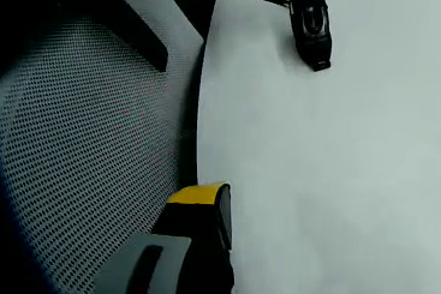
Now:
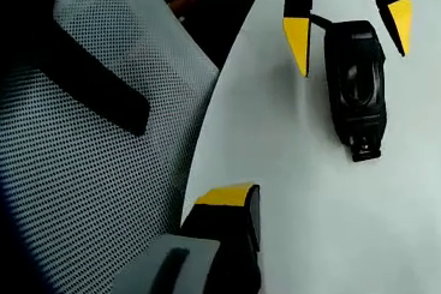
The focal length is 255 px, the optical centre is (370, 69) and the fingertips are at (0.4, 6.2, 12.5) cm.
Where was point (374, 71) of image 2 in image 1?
[322, 11]
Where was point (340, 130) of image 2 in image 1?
[303, 53]
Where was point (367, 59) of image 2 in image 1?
[317, 4]
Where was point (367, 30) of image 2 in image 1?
out of view
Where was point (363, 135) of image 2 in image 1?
[318, 52]
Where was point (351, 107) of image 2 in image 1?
[310, 34]
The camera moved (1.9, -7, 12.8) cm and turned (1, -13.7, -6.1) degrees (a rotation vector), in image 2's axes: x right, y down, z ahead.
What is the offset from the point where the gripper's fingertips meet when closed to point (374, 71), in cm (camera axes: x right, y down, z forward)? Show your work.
In image 1: (322, 11)
Lens distortion: small
With the camera's turn undone = (322, 11) rotated by (-1, 13.7, 6.1) degrees = (390, 15)
Disparity in y = 15 - 71 = -56 px
Pixels from centre = 15 - 69 = -54 px
Depth = (focal length · move down - pixels from centre · move ahead) / disparity = (255 · (-7) - (-54) · 12.8) / (-56) = (-1785 - (-691.2)) / (-56) = -1093.8 / (-56) = 19.5 cm
Right of the camera = (x - centre x) · depth / focal length = (374 - 370) · 19.5 / 255 = 0.3 cm
Down from the camera = (y - centre y) · depth / focal length = (71 - 69) · 19.5 / 255 = 0.2 cm
Offset = (right, down, depth) - fingertips = (0.3, 0.2, 19.5) - (0.4, 6.2, 12.5) = (-0.1, -6.0, 7.0) cm
Would the fingertips close on that exact spot? no
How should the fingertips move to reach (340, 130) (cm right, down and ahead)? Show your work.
In image 1: (303, 53)
Lens distortion: small
With the camera's turn undone = (303, 53) rotated by (-1, 13.7, 6.1) degrees = (367, 54)
Disparity in y = 54 - 130 = -76 px
Pixels from centre = 54 - 69 = -15 px
Depth = (focal length · move down - pixels from centre · move ahead) / disparity = (255 · (-7) - (-15) · 12.8) / (-76) = (-1785 - (-192)) / (-76) = -1593 / (-76) = 21.0 cm
Right of the camera = (x - centre x) · depth / focal length = (340 - 370) · 21.0 / 255 = -2.5 cm
Down from the camera = (y - centre y) · depth / focal length = (130 - 69) · 21.0 / 255 = 5.0 cm
Offset = (right, down, depth) - fingertips = (-2.5, 5.0, 21.0) - (0.4, 6.2, 12.5) = (-2.9, -1.2, 8.5) cm
Would the fingertips close on that exact spot? no
